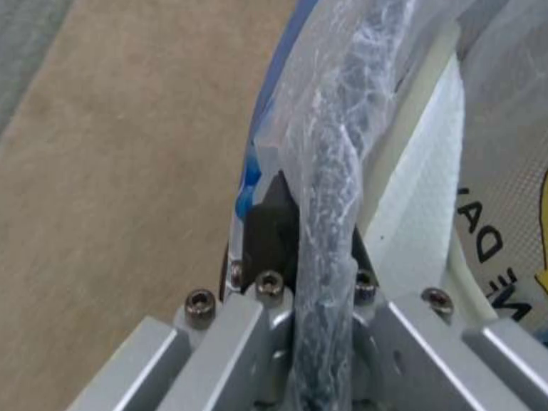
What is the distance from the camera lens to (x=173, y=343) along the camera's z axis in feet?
0.262

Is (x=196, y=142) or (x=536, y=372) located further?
(x=196, y=142)

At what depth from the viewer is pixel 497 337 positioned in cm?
7.9

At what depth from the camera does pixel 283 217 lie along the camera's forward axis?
11.2cm

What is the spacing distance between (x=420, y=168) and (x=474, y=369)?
8.3cm

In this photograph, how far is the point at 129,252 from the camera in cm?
45.4

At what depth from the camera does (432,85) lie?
0.136 metres

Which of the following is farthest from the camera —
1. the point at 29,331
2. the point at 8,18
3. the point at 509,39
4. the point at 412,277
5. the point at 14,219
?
the point at 8,18

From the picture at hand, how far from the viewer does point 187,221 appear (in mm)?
474

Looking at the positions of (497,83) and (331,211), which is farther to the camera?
(497,83)

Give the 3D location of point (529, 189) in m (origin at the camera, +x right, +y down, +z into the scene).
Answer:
(0.155, -0.007, 0.215)

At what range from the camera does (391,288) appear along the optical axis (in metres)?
0.148

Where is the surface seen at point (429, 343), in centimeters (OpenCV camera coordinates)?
(3.3, 2.2, 7.6)

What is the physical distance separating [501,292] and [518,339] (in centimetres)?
19.1

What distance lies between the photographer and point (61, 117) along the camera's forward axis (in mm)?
514

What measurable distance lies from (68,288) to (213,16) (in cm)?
39.8

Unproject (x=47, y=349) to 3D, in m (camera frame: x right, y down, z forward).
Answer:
(-0.274, 0.131, 0.408)

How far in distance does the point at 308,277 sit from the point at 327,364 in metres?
0.018

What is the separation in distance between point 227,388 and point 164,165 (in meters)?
0.461

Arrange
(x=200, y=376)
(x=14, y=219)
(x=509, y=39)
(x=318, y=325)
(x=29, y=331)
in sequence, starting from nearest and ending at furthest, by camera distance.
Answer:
(x=200, y=376) → (x=318, y=325) → (x=509, y=39) → (x=29, y=331) → (x=14, y=219)

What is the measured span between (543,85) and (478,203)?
0.229 ft

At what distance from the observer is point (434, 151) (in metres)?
0.145

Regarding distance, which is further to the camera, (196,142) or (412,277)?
(196,142)
